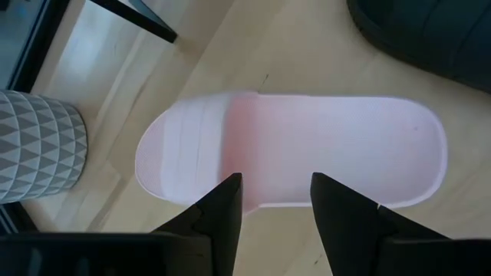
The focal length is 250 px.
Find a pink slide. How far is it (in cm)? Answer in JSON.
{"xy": [369, 140], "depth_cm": 16.9}
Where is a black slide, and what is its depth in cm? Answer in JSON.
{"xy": [432, 33], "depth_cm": 14.0}
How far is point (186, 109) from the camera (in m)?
0.197
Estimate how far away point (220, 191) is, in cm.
8.4
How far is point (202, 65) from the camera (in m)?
0.254
